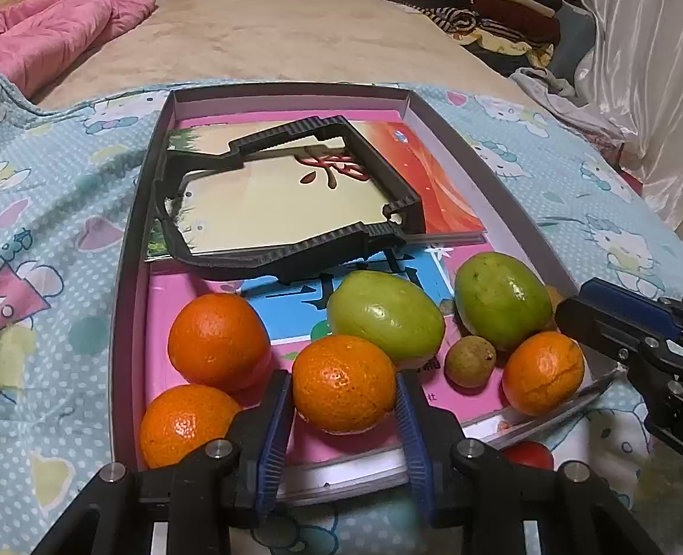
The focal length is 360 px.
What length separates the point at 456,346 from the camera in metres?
0.154

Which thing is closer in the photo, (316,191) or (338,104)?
(316,191)

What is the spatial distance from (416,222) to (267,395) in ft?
0.434

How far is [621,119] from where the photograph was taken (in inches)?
42.19

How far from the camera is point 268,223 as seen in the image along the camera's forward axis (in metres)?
0.195

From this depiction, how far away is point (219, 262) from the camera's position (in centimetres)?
15.5

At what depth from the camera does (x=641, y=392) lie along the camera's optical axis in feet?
0.309

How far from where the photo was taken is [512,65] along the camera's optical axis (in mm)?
1267

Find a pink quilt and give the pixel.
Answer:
(56, 35)

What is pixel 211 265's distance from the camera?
0.499 ft

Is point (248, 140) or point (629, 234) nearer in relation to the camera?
point (248, 140)

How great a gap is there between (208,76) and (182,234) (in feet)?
0.955

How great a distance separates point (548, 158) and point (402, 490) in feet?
1.242

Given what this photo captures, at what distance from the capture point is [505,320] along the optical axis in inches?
5.93

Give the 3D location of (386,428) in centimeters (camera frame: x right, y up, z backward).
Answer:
(1.9, -6.4, -14.2)

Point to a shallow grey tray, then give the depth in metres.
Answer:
(130,251), 0.149 metres

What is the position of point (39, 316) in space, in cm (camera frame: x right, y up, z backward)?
(-15.4, -1.8, -13.5)

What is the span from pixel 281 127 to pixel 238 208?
0.072m

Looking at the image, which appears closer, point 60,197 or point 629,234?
point 60,197
